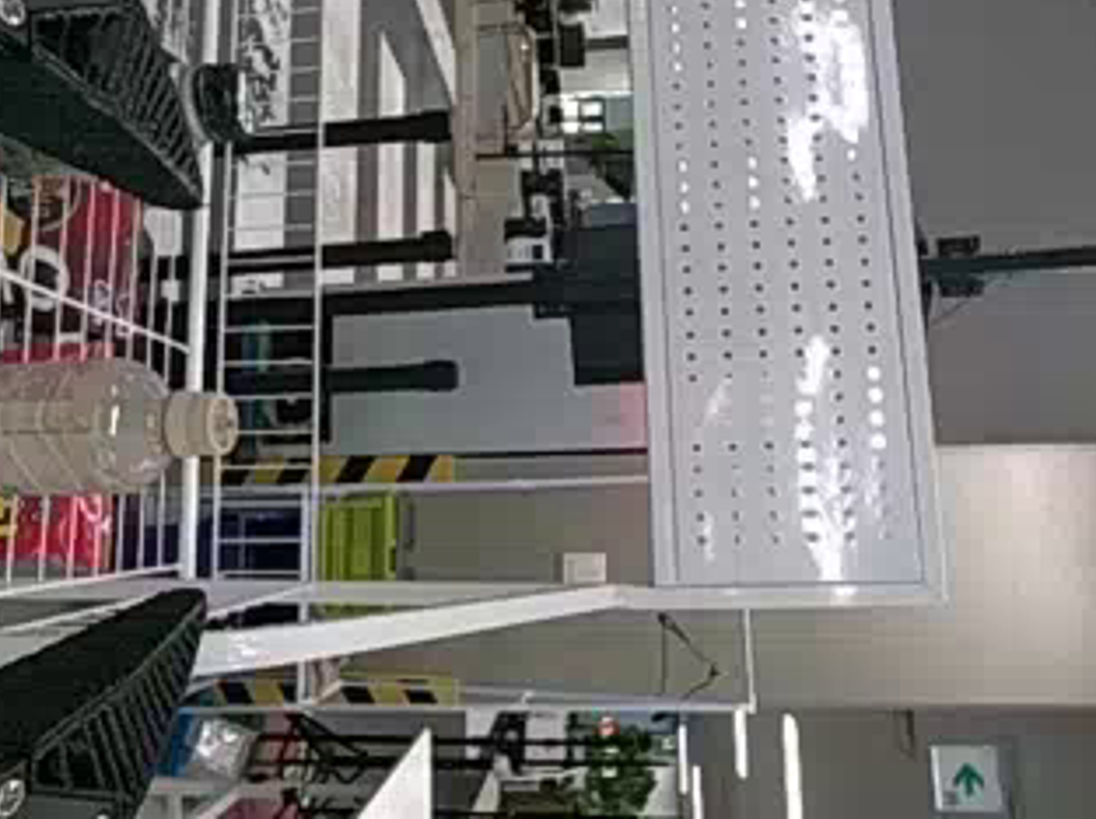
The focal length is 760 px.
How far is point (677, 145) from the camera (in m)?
0.561
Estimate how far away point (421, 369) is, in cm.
177.1
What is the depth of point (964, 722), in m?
2.690
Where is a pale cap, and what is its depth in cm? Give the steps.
Location: (201, 428)
Opposite edges: (166, 425), (236, 425)
Apparent size = 236 - 166 = 70 px
Actual size: about 3.1 cm
Distance from the camera = focal length * actual size / apparent size = 760 * 3.1 / 70 = 33.7 cm
